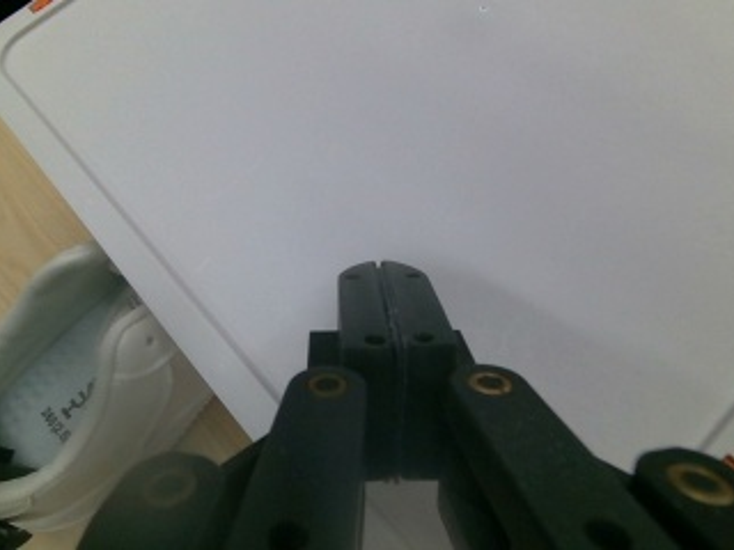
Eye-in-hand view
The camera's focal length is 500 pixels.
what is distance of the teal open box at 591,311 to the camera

Not visible.

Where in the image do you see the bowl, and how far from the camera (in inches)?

Not in the image.

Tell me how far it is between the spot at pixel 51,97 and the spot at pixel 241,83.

2.5 in.

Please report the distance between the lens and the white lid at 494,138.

5.4 in.

